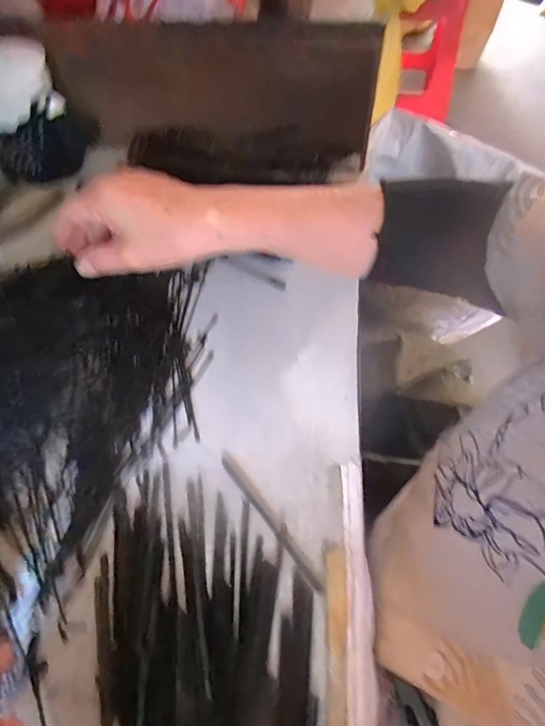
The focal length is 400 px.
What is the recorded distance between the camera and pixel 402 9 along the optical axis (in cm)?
126.0

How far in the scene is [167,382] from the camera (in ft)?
1.001

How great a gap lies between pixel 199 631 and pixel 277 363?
0.184 metres

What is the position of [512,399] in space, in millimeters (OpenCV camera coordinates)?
(133, 20, 221)

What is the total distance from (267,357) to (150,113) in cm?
32.9

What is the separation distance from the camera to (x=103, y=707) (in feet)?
0.679

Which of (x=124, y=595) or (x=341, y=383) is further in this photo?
(x=341, y=383)

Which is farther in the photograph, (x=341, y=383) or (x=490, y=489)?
(x=341, y=383)

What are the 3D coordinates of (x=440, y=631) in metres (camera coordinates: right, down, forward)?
(0.096, 0.154, 0.229)

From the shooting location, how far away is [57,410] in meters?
0.292

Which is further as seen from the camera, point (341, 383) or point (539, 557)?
point (341, 383)

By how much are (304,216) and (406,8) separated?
142.7cm

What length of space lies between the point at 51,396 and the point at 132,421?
0.216ft

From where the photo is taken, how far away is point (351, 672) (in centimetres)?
21.1

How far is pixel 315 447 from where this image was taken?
27.8 cm

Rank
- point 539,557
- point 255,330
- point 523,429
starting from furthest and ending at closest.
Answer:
point 255,330, point 523,429, point 539,557

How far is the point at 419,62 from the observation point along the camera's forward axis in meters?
1.689

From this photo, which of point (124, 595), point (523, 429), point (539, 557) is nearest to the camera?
point (539, 557)

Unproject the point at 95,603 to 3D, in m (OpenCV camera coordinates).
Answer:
(-0.102, 0.139, 0.231)

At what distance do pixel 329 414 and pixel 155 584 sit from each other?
15.5cm

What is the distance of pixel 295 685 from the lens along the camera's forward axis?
0.212 m

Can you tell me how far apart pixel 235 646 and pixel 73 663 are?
8.9 centimetres

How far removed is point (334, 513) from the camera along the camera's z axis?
256mm
